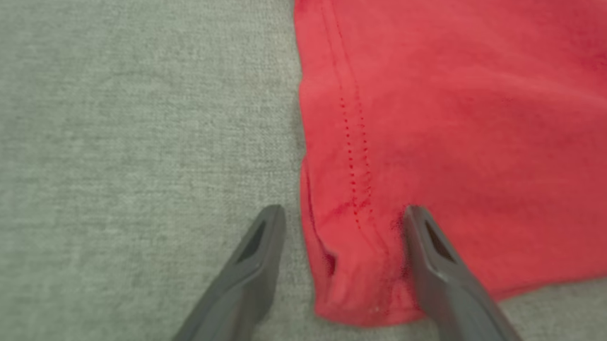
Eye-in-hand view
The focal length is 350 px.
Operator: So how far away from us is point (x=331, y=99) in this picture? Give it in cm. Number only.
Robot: 11.6
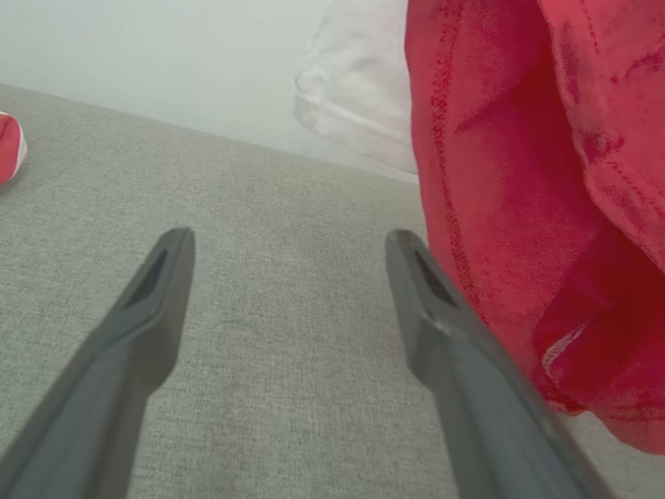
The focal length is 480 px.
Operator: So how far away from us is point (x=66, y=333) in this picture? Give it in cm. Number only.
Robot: 20.5
